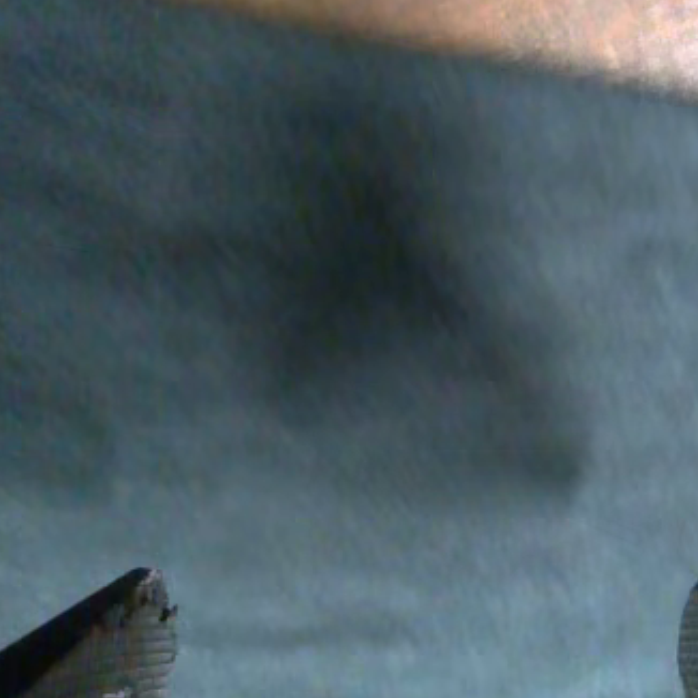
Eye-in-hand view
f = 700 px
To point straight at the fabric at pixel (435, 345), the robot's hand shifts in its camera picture up.
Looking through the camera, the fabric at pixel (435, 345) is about 106 mm away.
